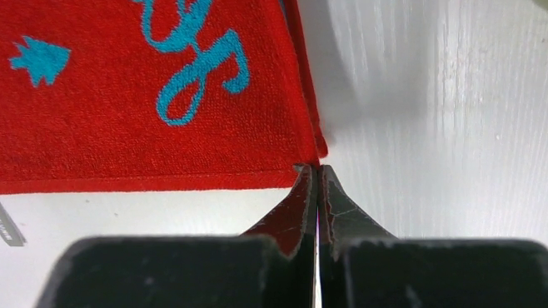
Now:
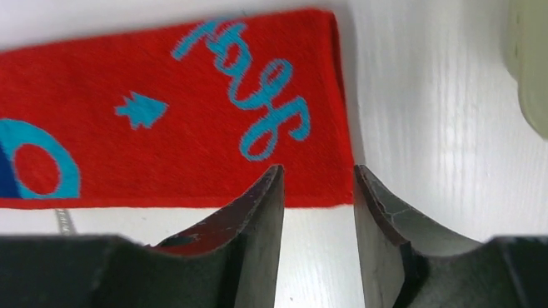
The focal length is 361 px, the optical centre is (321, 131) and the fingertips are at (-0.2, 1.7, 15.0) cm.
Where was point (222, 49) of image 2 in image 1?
out of view
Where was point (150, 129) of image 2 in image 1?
[53, 85]
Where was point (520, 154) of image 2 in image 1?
[541, 111]
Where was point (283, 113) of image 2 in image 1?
[213, 56]
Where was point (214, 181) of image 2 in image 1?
[137, 155]
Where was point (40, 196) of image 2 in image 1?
out of view
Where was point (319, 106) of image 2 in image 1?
[256, 41]
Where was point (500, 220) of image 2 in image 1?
[512, 192]
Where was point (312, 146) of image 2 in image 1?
[252, 102]
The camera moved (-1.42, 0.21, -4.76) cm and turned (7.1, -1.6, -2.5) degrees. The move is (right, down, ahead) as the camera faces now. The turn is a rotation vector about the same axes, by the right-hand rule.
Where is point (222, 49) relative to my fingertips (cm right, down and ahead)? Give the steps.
Same point in image 1: out of view, so can't triangulate
Depth by eye ≈ 21.6 cm
Right of the camera = (x − centre x) × depth / focal length = (222 − 321) × 21.6 / 361 = -5.9 cm
Down from the camera = (y − centre y) × depth / focal length = (49 − 131) × 21.6 / 361 = -4.9 cm
Offset = (right, down, depth) − fingertips = (-5.9, -4.9, 21.6) − (-0.2, 1.7, 15.0) = (-5.7, -6.6, 6.6) cm
Between the fingers? no
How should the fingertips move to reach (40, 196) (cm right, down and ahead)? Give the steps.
Same point in image 1: out of view, so can't triangulate
Depth by eye ≈ 28.9 cm
Right of the camera ≈ -22.8 cm
Down from the camera ≈ 5.3 cm
Offset = (right, down, depth) − fingertips = (-22.8, 5.3, 28.9) − (-0.2, 1.7, 15.0) = (-22.6, 3.6, 13.9) cm
Between the fingers? no
